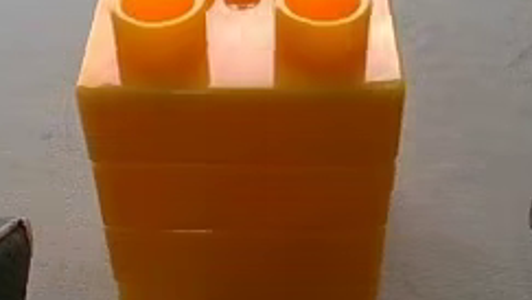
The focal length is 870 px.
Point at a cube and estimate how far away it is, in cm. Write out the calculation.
Position in the image: (241, 139)
Opposite edges: (79, 114), (401, 117)
Apparent size = √((401 − 79)² + (117 − 114)²) = 322 px
Actual size ≈ 3.5 cm
Distance from the camera = focal length × actual size / apparent size = 870 × 3.5 / 322 = 9.5 cm
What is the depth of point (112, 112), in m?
0.093
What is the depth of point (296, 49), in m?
0.089
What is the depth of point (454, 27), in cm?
17.0
